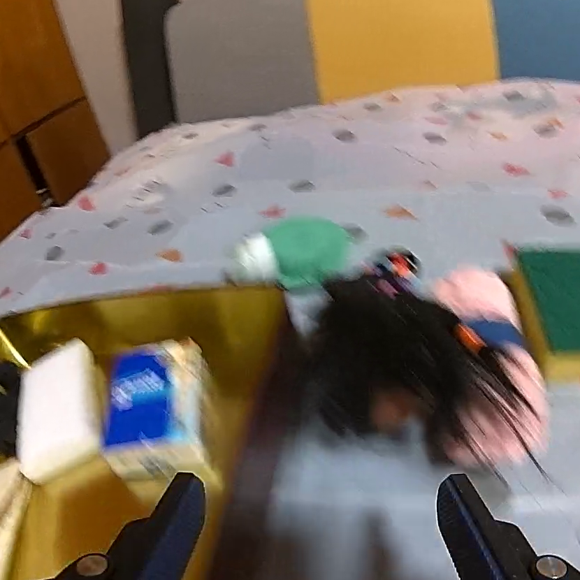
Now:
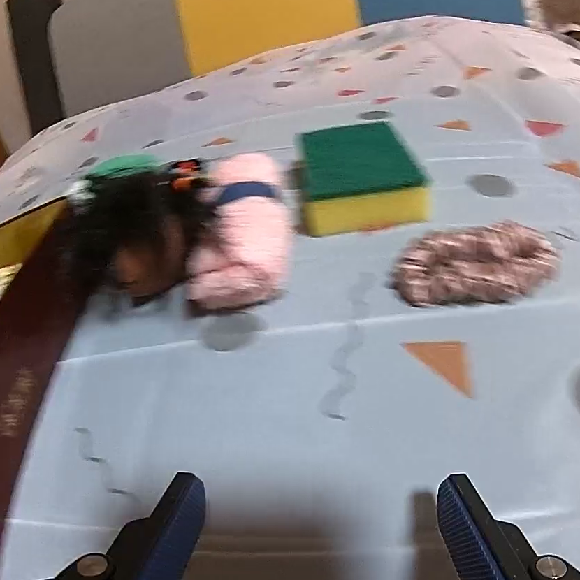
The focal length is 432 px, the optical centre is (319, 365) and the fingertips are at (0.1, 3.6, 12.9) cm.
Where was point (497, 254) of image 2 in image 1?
out of view
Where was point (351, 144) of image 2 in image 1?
[577, 282]
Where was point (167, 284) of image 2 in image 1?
[407, 419]
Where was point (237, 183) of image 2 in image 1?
[485, 320]
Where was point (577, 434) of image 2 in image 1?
out of view
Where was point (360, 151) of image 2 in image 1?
out of view
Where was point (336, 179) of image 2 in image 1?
[572, 330]
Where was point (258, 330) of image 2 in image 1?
[510, 496]
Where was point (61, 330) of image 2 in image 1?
[274, 445]
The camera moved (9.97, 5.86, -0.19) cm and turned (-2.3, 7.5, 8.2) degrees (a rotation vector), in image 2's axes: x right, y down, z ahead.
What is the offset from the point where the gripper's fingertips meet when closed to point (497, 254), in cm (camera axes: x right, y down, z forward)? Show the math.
In image 1: out of view, so can't triangulate
Depth ≈ 19.2 cm
Right of the camera ≈ 8.7 cm
Down from the camera ≈ -5.4 cm
From the fingertips = (right, down, depth) − fingertips = (8.7, -5.4, 19.2) − (0.1, 3.6, 12.9) = (8.6, -9.0, 6.3) cm
Would closing now pinch that exact spot? no
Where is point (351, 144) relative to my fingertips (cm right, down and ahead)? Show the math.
In image 1: (577, 282)
Lens distortion: too large to triangulate
Depth ≈ 25.4 cm
Right of the camera ≈ 2.0 cm
Down from the camera ≈ -14.4 cm
From the fingertips = (right, down, depth) − fingertips = (2.0, -14.4, 25.4) − (0.1, 3.6, 12.9) = (1.9, -18.0, 12.5) cm
Would closing now pinch that exact spot? no
